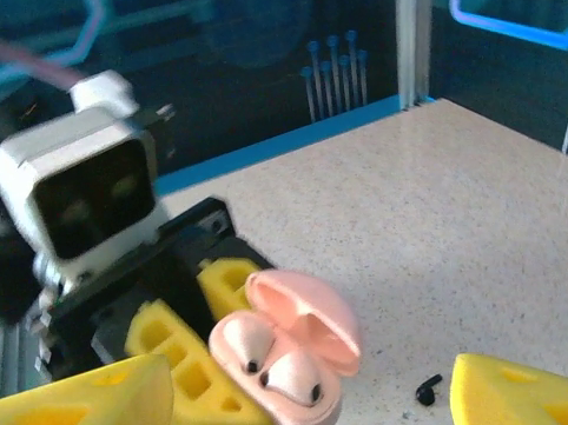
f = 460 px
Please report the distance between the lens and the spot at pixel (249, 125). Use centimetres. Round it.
roughly 79 cm
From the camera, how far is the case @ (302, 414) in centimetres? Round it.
roughly 13 cm
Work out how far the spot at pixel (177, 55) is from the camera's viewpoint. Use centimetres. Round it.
roughly 69 cm
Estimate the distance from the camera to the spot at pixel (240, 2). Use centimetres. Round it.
roughly 69 cm
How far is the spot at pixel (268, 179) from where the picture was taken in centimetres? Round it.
roughly 69 cm
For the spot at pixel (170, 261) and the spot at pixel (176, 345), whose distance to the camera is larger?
the spot at pixel (170, 261)
